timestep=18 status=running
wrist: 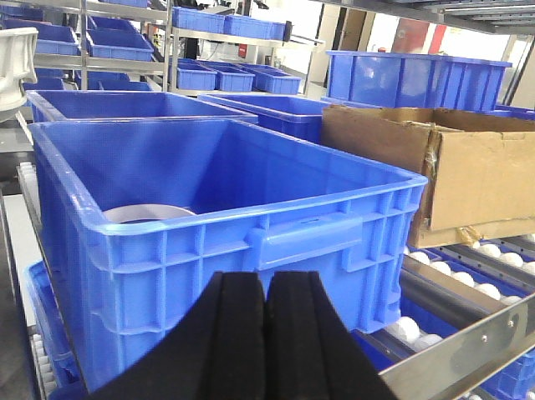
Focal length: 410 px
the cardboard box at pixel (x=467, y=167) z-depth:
64.2 cm
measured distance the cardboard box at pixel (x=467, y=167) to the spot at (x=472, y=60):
67.2 cm
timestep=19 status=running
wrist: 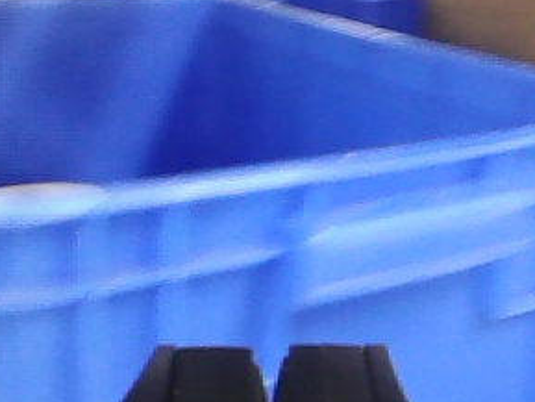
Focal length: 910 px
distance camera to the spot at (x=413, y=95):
54.5 cm
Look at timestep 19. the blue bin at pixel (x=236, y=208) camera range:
28.8 cm
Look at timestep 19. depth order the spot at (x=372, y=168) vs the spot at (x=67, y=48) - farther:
the spot at (x=67, y=48)
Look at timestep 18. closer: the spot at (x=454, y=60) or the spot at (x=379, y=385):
the spot at (x=379, y=385)
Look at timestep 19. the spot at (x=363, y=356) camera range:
11.5 cm
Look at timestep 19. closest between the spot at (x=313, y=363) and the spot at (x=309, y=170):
the spot at (x=313, y=363)
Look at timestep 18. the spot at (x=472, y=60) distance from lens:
116.5 cm
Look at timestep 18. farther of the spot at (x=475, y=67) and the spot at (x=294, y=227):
the spot at (x=475, y=67)
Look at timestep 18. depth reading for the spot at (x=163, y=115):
113.4 cm
